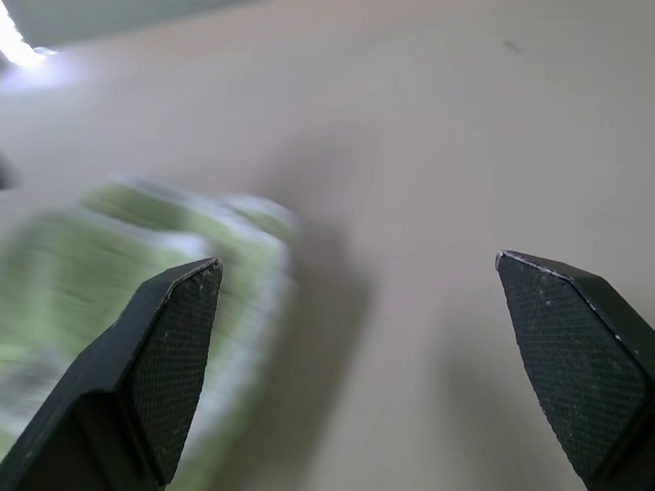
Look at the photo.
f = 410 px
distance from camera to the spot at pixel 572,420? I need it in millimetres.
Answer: ~71 millimetres
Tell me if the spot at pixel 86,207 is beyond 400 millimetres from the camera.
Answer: no
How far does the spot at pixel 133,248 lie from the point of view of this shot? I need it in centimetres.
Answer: ~17.5 centimetres
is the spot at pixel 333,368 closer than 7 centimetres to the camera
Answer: no
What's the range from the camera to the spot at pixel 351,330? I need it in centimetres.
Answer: ~15.4 centimetres
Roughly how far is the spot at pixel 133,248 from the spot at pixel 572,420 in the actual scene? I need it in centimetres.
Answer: ~16.7 centimetres
